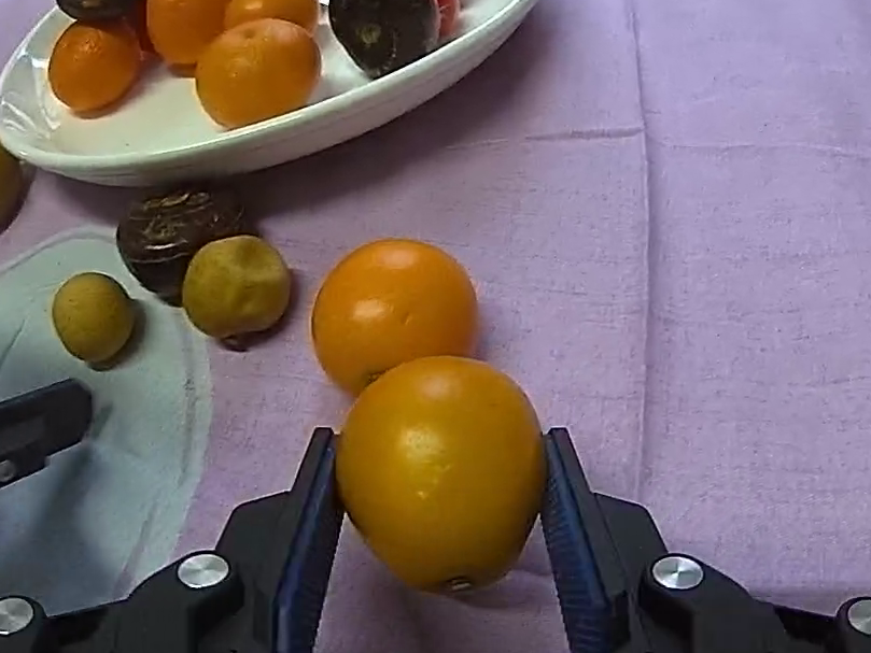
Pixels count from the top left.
One statement says the white plate located at column 167, row 122 is right of the image centre; another says it is left. Which should be rejected, the second or the first? The first
If the gripper is at the image centre, which way, left or right, must it move in the image to reach the white plate located at column 167, row 122? Left
